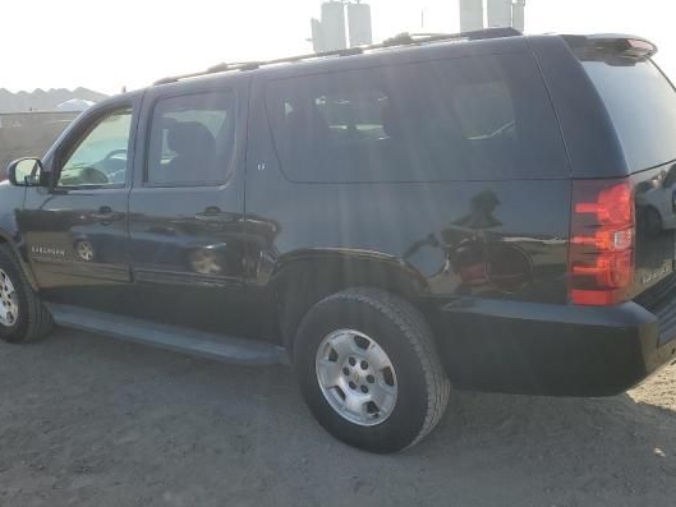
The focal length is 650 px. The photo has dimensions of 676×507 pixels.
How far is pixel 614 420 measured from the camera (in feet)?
11.1

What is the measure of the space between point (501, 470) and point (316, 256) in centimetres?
131

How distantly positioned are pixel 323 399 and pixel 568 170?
1593mm

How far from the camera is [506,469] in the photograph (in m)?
3.01

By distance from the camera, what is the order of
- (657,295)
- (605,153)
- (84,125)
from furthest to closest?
1. (84,125)
2. (657,295)
3. (605,153)

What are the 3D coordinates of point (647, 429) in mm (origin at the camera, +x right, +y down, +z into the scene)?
(1552, 885, 3267)

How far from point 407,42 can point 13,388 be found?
10.8ft

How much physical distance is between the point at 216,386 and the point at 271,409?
0.54 metres

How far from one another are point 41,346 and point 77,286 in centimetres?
93

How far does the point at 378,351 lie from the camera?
303 cm

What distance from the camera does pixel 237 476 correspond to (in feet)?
10.1

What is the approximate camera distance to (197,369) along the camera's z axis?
14.4 ft

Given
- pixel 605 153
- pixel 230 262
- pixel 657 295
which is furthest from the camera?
pixel 230 262

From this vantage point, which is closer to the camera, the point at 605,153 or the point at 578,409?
the point at 605,153

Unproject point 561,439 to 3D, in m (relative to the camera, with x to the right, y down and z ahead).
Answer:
(1.11, 0.93, 3.23)

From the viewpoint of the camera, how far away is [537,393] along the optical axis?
2.76m

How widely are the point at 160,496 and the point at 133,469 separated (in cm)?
31

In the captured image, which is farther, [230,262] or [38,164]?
[38,164]

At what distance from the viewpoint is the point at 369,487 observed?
2926 millimetres

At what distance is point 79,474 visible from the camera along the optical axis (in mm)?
3175

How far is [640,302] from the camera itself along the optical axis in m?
2.68

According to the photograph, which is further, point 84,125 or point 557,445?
point 84,125

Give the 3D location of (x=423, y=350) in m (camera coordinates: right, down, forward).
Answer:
(0.38, 0.43, 2.88)
